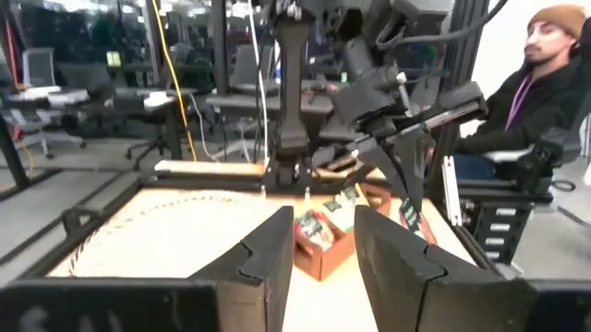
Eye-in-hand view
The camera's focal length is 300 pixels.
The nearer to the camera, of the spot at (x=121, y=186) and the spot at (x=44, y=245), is the spot at (x=44, y=245).
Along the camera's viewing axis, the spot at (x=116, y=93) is 2.02 m out.
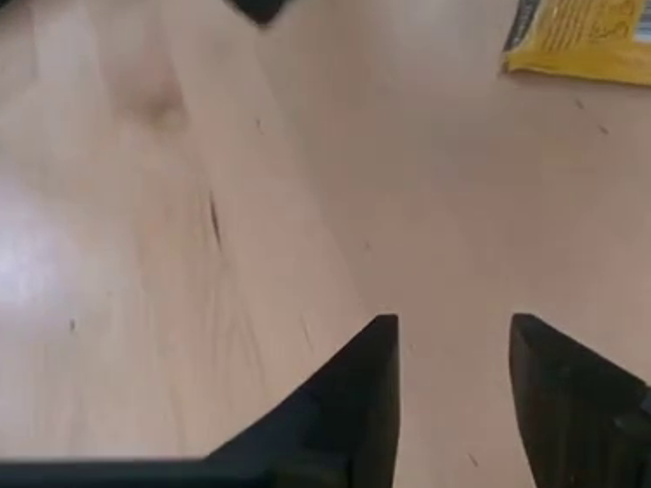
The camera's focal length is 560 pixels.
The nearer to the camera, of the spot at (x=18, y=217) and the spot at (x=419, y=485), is the spot at (x=419, y=485).
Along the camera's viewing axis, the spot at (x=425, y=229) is 0.22 m out.
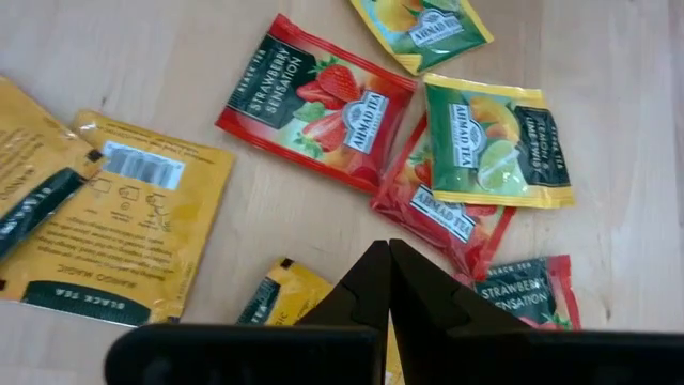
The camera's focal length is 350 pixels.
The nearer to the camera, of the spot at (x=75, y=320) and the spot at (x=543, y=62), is the spot at (x=75, y=320).
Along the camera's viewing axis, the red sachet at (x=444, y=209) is 0.16 m out.
